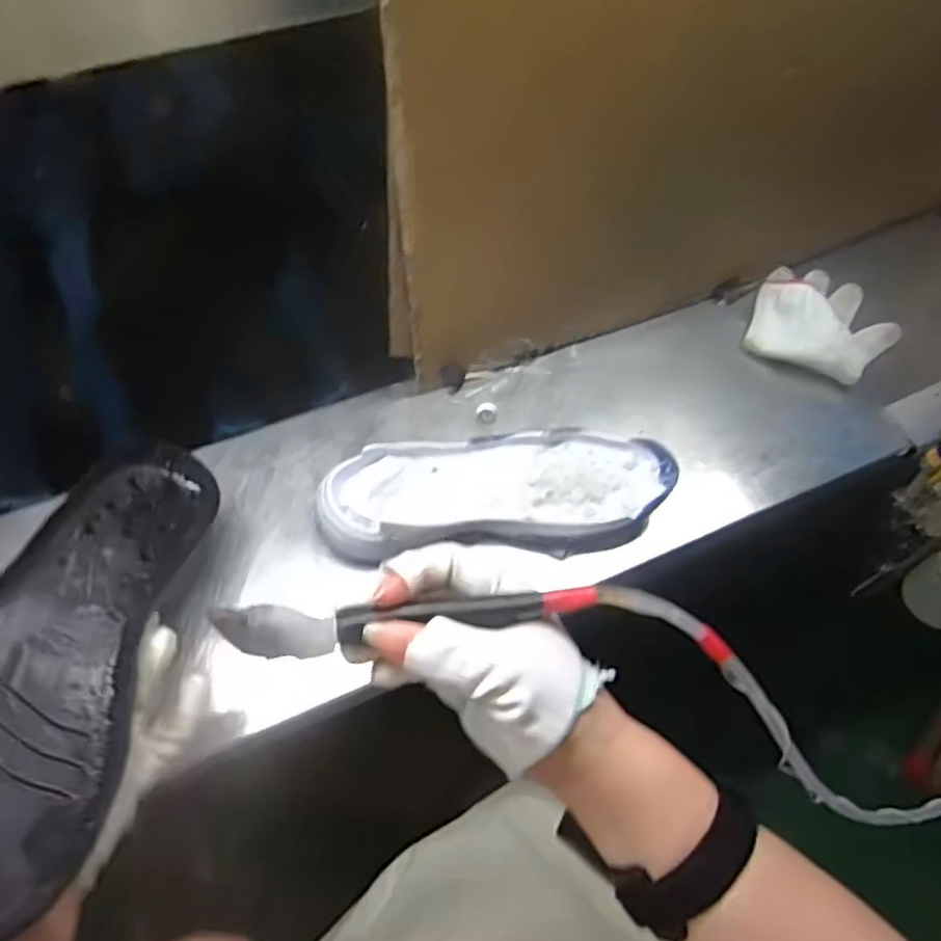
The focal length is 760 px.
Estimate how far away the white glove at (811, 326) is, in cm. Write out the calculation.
Endpoints: (756, 296), (896, 342)
Real size ≈ 13.8 cm
Size in pixels = √((896 - 756)² + (342 - 296)²) = 147 px
Distance = focal length × real size / size in pixels = 760 × 13.8 / 147 = 71.3 cm
